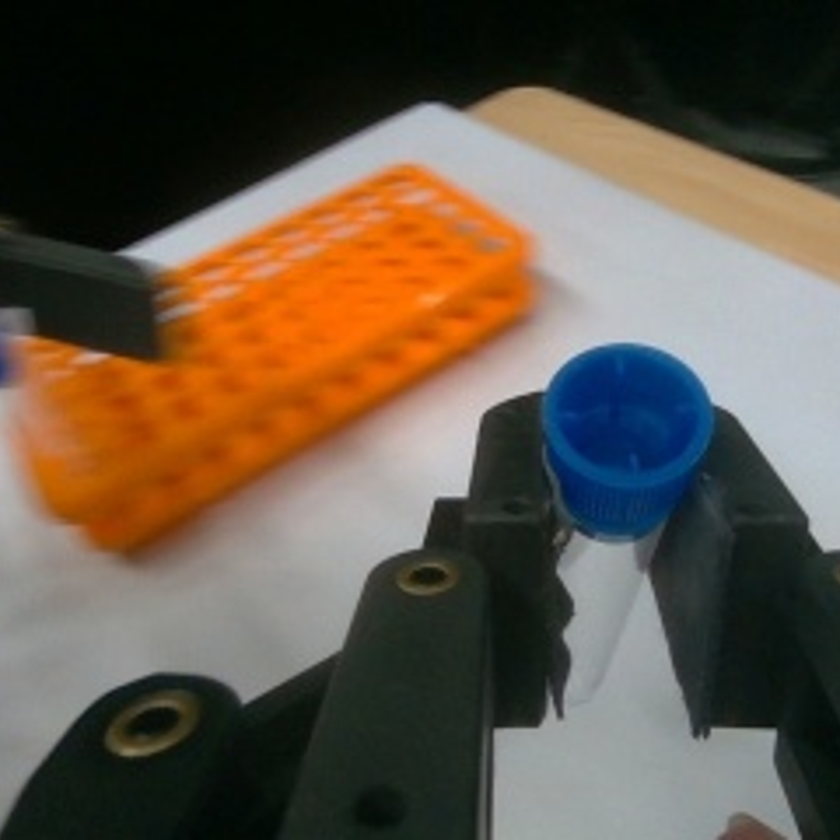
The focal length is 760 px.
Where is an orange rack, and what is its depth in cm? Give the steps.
Pixel: (344, 299)
Edges: (30, 468), (509, 229)
Size in the image = √((509 − 30)² + (468 − 229)²) = 535 px
Real size ≈ 23.6 cm
Depth = focal length × real size / size in the image = 760 × 23.6 / 535 = 33.5 cm
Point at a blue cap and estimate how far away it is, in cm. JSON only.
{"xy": [656, 400], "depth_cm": 8.0}
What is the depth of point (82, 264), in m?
0.173
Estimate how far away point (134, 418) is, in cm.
32.0
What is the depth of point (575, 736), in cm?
25.5
